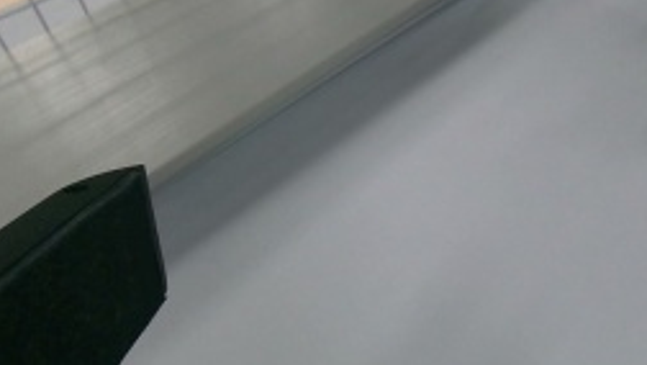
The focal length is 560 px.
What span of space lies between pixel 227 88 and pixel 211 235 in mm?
86

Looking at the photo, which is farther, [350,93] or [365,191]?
[350,93]

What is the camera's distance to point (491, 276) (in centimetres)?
22.3

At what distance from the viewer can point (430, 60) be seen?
32.6 centimetres

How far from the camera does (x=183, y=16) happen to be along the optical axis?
1.164ft

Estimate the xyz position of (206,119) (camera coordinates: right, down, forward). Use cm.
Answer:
(-5.7, -3.1, 28.8)

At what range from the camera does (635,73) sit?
0.300 meters

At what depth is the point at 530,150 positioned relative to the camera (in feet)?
0.883

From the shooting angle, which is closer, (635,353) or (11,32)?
(635,353)

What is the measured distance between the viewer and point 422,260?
0.232 m

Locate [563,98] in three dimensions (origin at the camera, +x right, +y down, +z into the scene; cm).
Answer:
(13.1, -4.6, 29.2)

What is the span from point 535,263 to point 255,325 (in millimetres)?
117

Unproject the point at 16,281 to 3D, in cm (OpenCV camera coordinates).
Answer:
(-3.4, 1.1, 6.7)

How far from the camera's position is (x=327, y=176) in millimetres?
272

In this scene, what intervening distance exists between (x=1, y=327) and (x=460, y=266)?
19.0 cm

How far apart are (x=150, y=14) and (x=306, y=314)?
9.10 inches

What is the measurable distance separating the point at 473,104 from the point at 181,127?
0.152 m

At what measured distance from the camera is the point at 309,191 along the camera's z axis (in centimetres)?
26.7

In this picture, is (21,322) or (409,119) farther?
(409,119)

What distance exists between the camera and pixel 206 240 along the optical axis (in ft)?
0.833

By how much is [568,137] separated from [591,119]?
0.021 metres

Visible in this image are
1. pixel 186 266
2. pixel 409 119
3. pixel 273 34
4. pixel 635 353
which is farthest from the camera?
pixel 273 34

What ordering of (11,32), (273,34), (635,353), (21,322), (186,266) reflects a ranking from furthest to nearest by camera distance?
1. (11,32)
2. (273,34)
3. (186,266)
4. (635,353)
5. (21,322)
